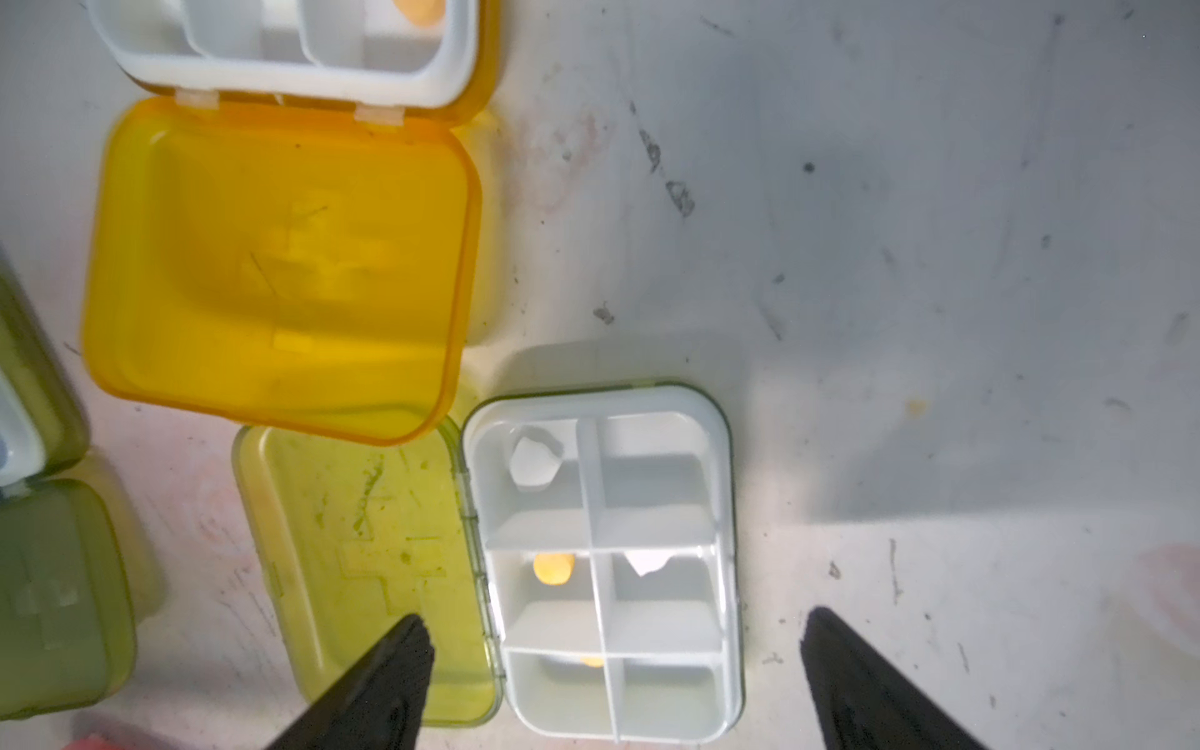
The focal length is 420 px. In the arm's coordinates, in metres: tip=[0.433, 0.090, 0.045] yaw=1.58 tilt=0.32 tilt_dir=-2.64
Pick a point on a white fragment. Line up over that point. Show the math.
White fragment: pixel (535, 462)
Where the gripper would land: (623, 549)
Error right in the picture ≈ -0.027 m
Error up in the picture ≈ 0.024 m
Picture right, in the arm's axes = (cos(yaw), sin(yaw)) = (cos(1.58), sin(1.58)) = (-0.009, 1.000)
Picture up, in the arm's axes = (-sin(yaw), cos(yaw)) = (-1.000, -0.009)
Move = error right × picture right + error up × picture up = -0.027 × (-0.009, 1.000) + 0.024 × (-1.000, -0.009) = (-0.024, -0.027) m
Target = tip + move = (0.433, 0.090) + (-0.024, -0.027) = (0.409, 0.063) m
Distance to move = √((-0.024)² + (-0.027)²) = 0.036 m
Lined up already (within 0.02 m)? 0.036 ≥ 0.02, so no
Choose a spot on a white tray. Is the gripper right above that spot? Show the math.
White tray: pixel (639, 490)
Where the gripper would land: (623, 549)
Error right in the picture ≈ 0.004 m
Error up in the picture ≈ 0.018 m
Picture right, in the arm's axes = (cos(yaw), sin(yaw)) = (cos(1.58), sin(1.58)) = (-0.009, 1.000)
Picture up, in the arm's axes = (-sin(yaw), cos(yaw)) = (-1.000, -0.009)
Move = error right × picture right + error up × picture up = 0.004 × (-0.009, 1.000) + 0.018 × (-1.000, -0.009) = (-0.018, 0.004) m
Target = tip + move = (0.433, 0.090) + (-0.018, 0.004) = (0.415, 0.094) m
Distance to move = √((-0.018)² + 0.004²) = 0.018 m
Lined up (within 0.02 m)? 0.018 < 0.02, so yes
